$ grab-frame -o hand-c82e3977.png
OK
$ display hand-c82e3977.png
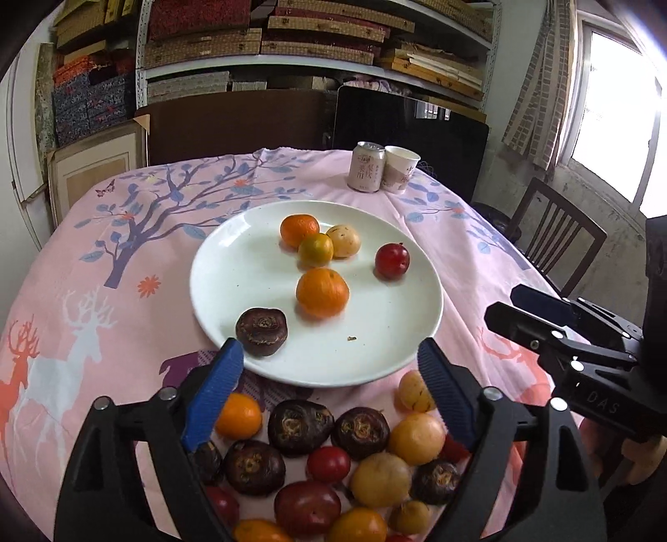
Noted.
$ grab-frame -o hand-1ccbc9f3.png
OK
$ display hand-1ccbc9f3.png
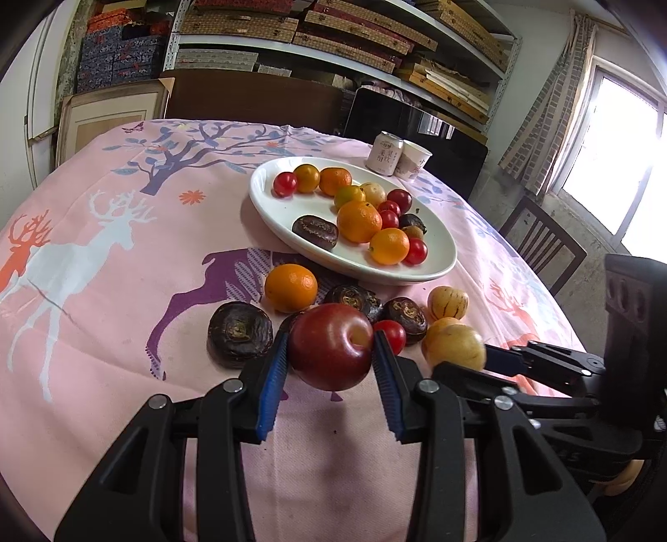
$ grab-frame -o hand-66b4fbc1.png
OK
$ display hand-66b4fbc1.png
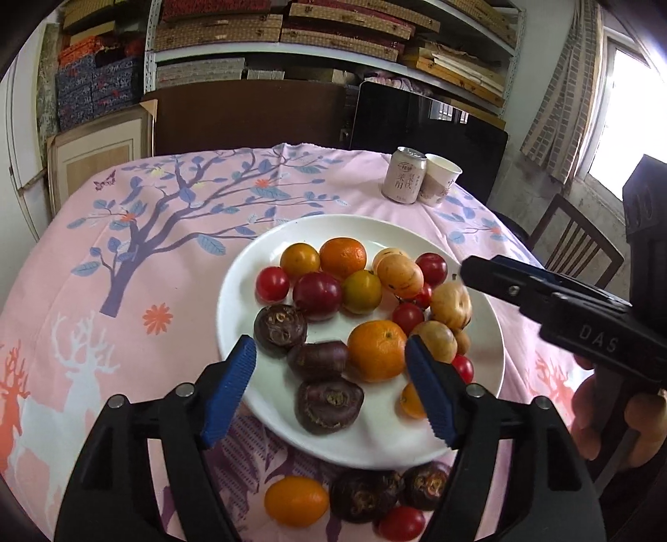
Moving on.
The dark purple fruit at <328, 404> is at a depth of 14.4 centimetres.
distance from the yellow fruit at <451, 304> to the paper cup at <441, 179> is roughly 29.3 centimetres
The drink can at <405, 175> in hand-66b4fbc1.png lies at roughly 38.9 centimetres from the camera.
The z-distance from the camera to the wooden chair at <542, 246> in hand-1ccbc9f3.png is 71.8 centimetres.
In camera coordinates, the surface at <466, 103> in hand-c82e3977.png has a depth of 114.9 centimetres.
